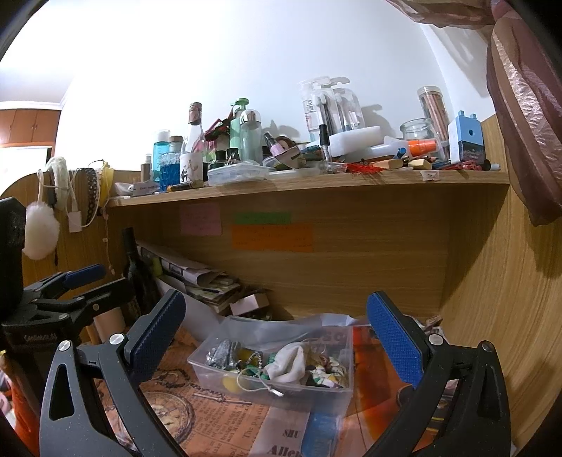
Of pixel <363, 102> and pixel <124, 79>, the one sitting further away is pixel <124, 79>.
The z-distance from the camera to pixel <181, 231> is 597 mm.
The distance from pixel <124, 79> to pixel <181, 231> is 900 mm.
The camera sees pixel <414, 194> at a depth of 374 mm.
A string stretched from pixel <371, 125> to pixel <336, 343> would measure 480 mm.
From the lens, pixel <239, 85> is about 487 mm away.
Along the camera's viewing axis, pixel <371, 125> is 398 mm out.
